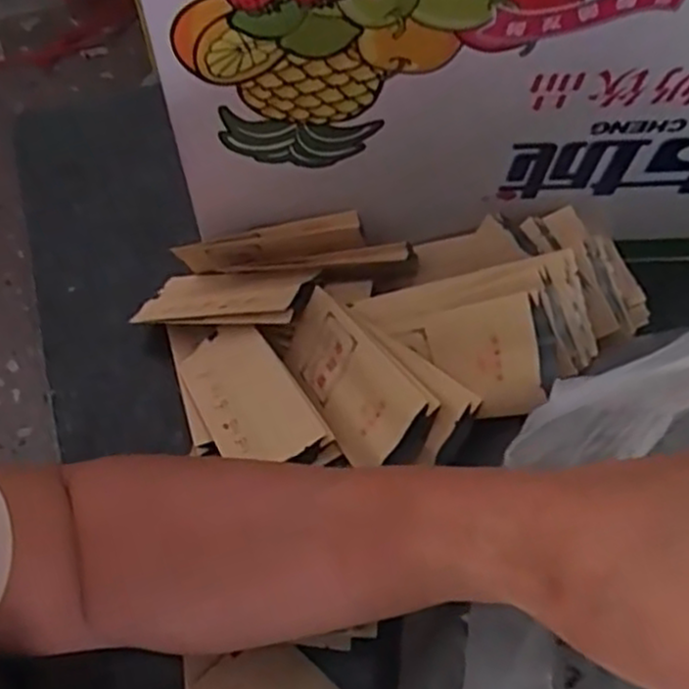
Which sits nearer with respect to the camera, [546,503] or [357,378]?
[546,503]

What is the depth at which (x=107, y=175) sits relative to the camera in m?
0.528

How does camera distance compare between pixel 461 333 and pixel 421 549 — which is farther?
pixel 461 333

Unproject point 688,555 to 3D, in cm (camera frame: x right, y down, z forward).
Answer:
(8.2, 5.1, 19.2)

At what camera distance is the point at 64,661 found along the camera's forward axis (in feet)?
1.197

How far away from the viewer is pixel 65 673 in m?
0.361

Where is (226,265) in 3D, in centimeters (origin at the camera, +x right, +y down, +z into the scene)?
(-7.1, -4.7, 45.5)

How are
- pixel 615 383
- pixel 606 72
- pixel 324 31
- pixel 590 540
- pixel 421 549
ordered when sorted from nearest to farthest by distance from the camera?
1. pixel 590 540
2. pixel 421 549
3. pixel 615 383
4. pixel 324 31
5. pixel 606 72

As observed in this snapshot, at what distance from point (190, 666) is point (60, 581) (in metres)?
0.097

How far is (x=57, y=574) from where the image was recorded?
1.038 feet

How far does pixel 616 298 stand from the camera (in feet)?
1.324

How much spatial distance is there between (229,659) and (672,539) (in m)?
0.259

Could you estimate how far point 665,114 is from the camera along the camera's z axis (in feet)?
1.246

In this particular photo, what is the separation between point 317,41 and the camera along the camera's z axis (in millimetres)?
319

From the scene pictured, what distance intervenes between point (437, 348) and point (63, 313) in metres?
0.250

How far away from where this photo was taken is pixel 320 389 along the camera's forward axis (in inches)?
15.95

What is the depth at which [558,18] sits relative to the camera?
31.8 centimetres

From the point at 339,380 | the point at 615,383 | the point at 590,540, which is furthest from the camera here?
the point at 339,380

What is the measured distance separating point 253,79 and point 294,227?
106mm

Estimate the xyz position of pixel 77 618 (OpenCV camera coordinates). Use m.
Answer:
(-0.118, 0.121, 0.328)

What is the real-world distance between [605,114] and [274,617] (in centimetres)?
27.3

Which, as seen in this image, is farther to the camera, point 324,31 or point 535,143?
point 535,143
